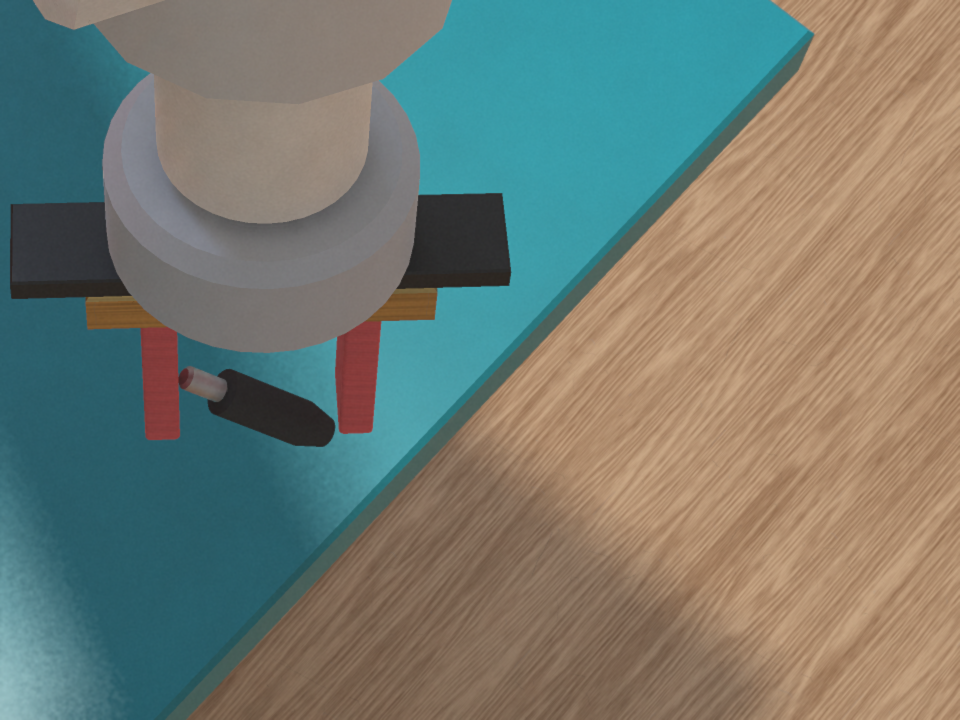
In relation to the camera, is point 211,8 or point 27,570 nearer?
point 211,8

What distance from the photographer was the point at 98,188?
2.817 ft

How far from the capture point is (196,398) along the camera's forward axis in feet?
2.73

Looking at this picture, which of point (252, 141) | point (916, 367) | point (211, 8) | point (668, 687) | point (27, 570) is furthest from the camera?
point (916, 367)

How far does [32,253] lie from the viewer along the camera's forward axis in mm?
568

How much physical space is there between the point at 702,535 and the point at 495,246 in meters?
0.98

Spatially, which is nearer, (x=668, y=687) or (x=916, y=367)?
(x=668, y=687)

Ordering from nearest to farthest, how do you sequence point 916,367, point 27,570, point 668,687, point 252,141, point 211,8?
point 211,8 → point 252,141 → point 27,570 → point 668,687 → point 916,367

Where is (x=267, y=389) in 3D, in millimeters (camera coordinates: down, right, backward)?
(7, -48, -625)

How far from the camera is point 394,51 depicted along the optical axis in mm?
484

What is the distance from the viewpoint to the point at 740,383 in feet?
5.21

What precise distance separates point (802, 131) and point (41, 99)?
0.86m

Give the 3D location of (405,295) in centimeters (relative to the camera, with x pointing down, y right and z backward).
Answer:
(-1.4, -1.6, -57.9)

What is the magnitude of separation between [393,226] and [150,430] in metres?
0.10

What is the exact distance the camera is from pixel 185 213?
540 mm

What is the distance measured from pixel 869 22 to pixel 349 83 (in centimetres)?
125.7

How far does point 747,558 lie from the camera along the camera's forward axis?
1543 millimetres

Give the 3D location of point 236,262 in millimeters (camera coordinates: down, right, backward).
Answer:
(-19, -47, -535)

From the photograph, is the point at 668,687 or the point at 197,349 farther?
the point at 668,687

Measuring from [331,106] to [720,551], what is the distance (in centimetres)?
105.3

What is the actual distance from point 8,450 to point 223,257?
11.88 inches

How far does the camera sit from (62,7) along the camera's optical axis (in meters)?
0.44

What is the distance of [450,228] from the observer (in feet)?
1.90
